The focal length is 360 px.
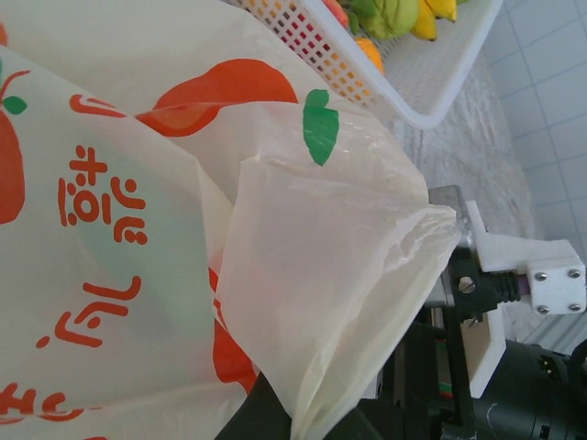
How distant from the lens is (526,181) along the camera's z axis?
23.74 inches

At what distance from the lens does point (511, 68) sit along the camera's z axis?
64.5cm

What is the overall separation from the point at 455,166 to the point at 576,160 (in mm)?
277

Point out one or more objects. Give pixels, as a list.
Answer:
- film (321, 302)

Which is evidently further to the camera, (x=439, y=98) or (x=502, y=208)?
(x=502, y=208)

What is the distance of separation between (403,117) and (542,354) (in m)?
0.198

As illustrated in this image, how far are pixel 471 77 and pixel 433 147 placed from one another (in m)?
0.182

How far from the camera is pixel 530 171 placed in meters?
0.664

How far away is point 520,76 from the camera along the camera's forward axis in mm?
638

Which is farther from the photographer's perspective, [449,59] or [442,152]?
[442,152]

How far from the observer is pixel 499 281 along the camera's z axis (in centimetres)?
12.7

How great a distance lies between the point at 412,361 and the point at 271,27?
311mm

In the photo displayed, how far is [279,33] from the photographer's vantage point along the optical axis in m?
0.331

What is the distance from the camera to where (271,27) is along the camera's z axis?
33.2 centimetres

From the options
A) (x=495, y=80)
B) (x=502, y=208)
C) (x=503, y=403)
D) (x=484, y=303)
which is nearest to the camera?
(x=484, y=303)

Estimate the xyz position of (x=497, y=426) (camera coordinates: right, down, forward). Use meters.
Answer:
(0.086, 0.086, 0.150)

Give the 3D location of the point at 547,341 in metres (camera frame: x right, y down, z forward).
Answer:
(0.394, 0.185, 0.550)

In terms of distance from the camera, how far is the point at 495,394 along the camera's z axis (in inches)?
5.87
